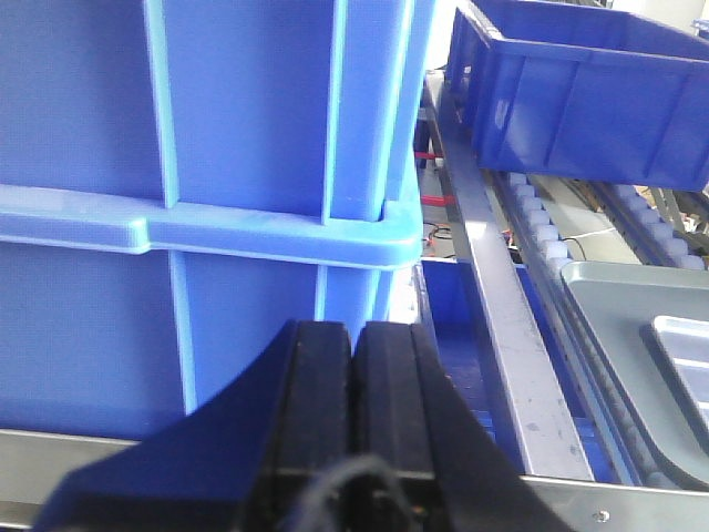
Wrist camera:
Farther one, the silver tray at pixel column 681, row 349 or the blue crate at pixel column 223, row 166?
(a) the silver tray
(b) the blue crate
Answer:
a
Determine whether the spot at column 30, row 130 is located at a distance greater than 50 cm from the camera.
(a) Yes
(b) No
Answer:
b
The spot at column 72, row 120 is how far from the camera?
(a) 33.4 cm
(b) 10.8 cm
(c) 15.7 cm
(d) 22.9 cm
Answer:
d
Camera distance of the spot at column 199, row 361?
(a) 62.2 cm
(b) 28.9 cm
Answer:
b
